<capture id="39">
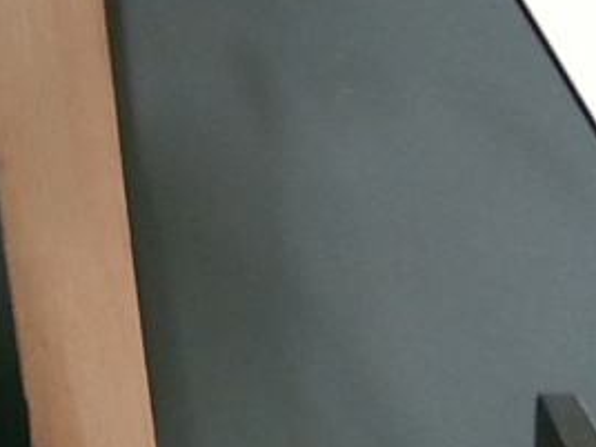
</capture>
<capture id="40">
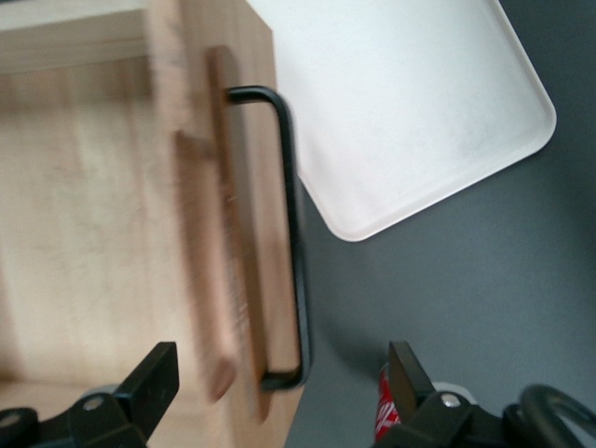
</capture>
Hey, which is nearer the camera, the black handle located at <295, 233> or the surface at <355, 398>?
The black handle located at <295, 233> is closer to the camera.
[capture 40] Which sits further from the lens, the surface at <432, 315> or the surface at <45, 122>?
That's the surface at <432, 315>.
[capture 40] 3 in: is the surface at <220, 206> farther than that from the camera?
Yes
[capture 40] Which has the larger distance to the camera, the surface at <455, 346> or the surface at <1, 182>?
Probably the surface at <455, 346>.
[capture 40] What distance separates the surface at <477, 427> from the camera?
Roughly 3.6 in from the viewpoint.
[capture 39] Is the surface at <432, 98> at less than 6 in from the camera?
No
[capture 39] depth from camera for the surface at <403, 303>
Roughly 15.4 in from the viewpoint.
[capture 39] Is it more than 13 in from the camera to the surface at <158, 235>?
Yes
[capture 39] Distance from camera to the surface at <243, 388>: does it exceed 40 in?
No
